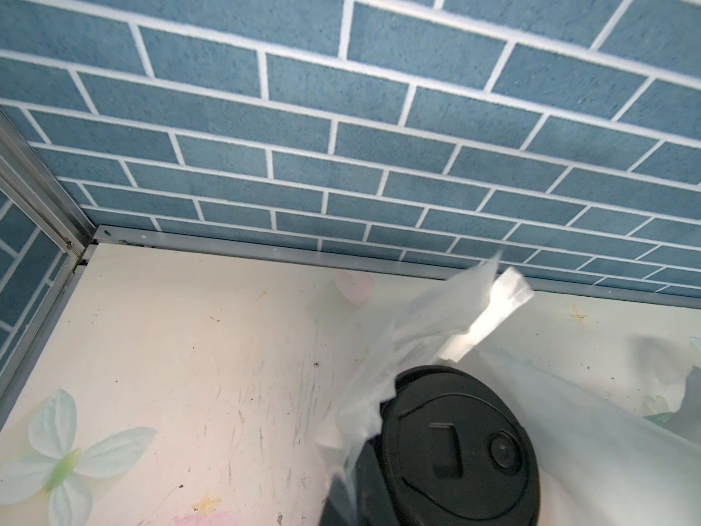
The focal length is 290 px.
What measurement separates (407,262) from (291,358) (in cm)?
21.0

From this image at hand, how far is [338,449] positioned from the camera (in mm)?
99

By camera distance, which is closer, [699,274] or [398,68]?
[398,68]

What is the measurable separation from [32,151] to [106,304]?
0.160 m

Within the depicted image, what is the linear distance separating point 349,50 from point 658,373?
555 millimetres

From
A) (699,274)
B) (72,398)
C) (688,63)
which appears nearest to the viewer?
(688,63)

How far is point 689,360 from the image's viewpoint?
42.4cm

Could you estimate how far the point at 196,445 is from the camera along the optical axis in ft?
0.885

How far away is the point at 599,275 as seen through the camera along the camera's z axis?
45.5 centimetres

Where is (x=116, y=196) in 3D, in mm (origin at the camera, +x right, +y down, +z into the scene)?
(-277, -73, 361)

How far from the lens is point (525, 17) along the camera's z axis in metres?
0.217

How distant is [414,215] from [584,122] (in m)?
0.177

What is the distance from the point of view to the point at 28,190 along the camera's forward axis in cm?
31.2

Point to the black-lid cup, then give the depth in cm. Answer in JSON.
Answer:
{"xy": [459, 451], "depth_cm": 11.3}

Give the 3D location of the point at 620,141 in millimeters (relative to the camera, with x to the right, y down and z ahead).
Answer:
(260, -108, 286)

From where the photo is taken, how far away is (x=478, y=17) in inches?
8.57

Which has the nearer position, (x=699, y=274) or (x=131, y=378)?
(x=131, y=378)

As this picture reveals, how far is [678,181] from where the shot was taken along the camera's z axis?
318mm
